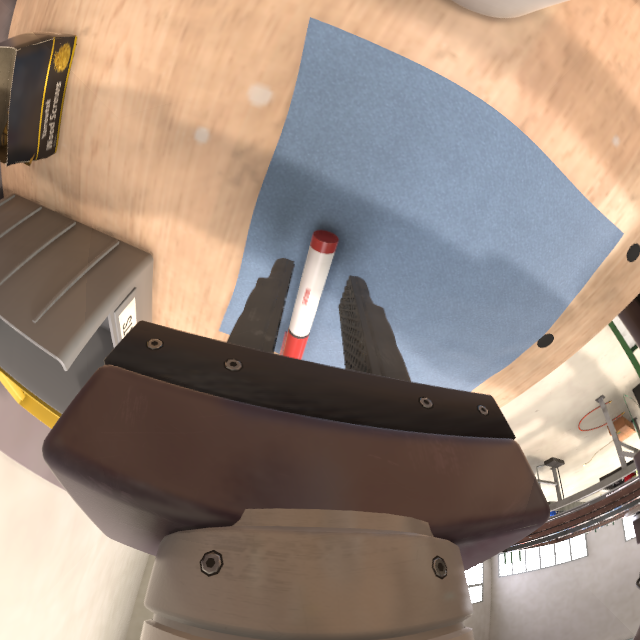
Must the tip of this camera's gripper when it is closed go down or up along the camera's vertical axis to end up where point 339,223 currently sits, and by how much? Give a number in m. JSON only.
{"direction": "up", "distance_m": 0.041}

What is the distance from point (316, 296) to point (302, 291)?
0.035ft

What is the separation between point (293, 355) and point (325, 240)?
0.110m

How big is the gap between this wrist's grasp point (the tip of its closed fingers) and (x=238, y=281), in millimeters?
79

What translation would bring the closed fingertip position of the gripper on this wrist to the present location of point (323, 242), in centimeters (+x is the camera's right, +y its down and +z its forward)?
(0.4, -2.6, -0.4)

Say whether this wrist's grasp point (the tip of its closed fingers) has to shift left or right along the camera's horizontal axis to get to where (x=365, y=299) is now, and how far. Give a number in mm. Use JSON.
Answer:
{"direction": "right", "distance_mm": 25}

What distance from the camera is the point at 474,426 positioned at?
7.0 centimetres

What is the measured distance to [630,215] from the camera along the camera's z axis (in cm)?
12.9

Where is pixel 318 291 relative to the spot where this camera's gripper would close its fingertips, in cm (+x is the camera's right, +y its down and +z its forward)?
(0.1, 0.2, 2.4)

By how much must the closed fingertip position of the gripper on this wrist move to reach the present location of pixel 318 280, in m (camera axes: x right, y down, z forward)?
(0.001, -0.005, 0.016)

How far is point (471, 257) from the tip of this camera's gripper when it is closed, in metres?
0.109

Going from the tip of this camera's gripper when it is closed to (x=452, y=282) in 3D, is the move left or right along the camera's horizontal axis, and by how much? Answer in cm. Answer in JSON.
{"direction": "right", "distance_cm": 9.9}

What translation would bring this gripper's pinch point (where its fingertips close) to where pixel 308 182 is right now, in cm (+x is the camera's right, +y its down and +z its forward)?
(-0.5, -6.3, -1.3)

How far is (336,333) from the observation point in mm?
252

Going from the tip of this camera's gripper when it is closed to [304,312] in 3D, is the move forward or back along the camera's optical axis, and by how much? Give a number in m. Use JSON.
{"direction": "forward", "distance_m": 0.036}

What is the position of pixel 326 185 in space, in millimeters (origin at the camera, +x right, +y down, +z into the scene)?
(4, -83, 171)

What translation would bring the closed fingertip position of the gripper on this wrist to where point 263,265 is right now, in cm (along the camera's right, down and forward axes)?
(-4.1, -1.9, 3.4)

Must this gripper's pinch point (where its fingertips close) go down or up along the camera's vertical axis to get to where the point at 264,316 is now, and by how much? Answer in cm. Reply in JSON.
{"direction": "down", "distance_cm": 2.0}

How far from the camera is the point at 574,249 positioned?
0.162 metres

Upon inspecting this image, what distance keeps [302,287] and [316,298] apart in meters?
0.013
